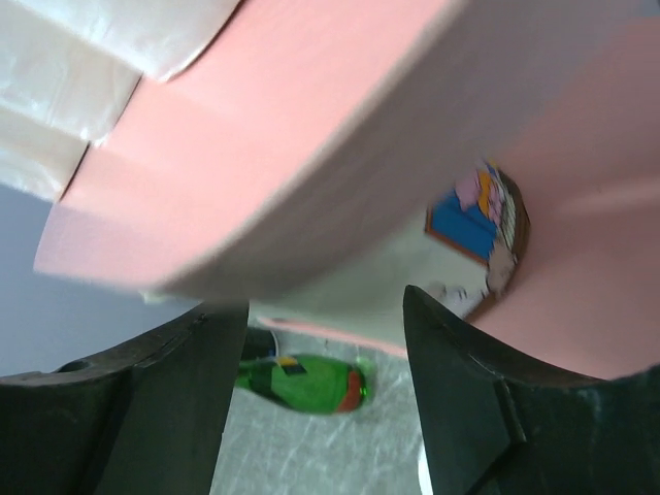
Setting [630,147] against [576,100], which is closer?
[630,147]

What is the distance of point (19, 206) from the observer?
0.615 m

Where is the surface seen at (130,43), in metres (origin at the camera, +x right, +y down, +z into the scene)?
(-0.045, -0.043, 0.086)

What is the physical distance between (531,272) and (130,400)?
17.5 centimetres

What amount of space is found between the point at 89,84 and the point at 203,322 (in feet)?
0.364

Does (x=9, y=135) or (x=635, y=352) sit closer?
(x=635, y=352)

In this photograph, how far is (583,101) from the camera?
0.647ft

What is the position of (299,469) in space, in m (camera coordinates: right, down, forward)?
(-0.051, 0.296, 0.532)

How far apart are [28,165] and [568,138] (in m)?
0.287

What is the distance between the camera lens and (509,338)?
188 millimetres

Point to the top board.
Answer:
[309,134]

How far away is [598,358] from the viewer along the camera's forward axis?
160 mm

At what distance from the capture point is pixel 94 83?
15.1cm

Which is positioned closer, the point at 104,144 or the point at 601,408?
the point at 601,408

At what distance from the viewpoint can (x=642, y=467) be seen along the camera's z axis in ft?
0.120

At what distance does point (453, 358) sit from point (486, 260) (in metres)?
0.098

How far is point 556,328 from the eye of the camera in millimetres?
175

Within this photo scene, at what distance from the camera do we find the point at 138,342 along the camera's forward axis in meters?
0.090
